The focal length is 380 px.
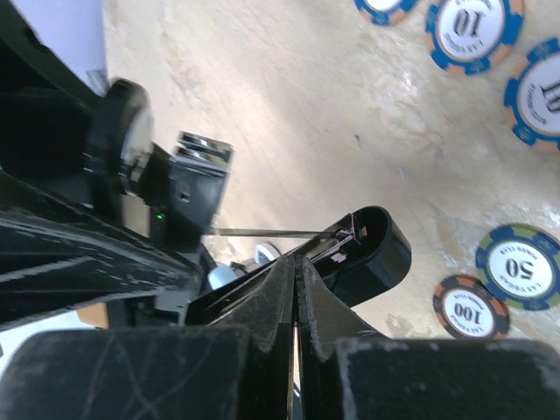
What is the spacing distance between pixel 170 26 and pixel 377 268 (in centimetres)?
32.4

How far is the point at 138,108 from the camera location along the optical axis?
0.371ft

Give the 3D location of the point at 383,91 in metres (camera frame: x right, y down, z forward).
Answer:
(0.054, -0.061, 0.194)

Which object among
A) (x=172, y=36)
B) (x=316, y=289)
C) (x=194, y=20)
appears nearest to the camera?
(x=316, y=289)

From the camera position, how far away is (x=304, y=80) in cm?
23.7

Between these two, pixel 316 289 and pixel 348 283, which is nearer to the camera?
pixel 316 289

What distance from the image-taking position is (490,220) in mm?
168

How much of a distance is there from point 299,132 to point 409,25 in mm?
102

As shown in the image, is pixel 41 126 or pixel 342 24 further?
pixel 342 24

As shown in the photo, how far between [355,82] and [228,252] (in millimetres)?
254

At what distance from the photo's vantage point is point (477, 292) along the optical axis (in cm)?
18.1

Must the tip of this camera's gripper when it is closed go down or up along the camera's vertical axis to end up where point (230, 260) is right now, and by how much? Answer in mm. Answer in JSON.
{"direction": "down", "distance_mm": 26}

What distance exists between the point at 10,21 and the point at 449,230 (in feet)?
0.635

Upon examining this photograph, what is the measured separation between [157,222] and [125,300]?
58 mm

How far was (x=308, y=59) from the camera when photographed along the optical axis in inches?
9.04

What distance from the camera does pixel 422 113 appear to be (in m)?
0.180

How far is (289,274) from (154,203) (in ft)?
0.191

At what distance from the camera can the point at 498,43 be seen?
0.142 m

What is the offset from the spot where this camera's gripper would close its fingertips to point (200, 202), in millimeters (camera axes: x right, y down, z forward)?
(-31, -31, -24)

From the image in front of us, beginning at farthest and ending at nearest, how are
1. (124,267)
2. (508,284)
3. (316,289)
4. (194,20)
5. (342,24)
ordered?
(194,20) > (342,24) > (508,284) > (124,267) > (316,289)

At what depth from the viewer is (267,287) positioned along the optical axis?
10.4cm

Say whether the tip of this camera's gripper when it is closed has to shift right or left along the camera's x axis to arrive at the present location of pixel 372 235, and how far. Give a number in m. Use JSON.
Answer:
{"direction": "right", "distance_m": 0.028}

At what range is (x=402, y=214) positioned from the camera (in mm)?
208

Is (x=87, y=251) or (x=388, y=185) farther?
(x=388, y=185)

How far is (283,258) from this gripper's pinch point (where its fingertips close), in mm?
18

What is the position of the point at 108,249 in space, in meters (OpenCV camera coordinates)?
(-0.052, 0.012, 0.118)

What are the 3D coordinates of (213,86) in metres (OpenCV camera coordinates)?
(-0.057, -0.106, 0.330)
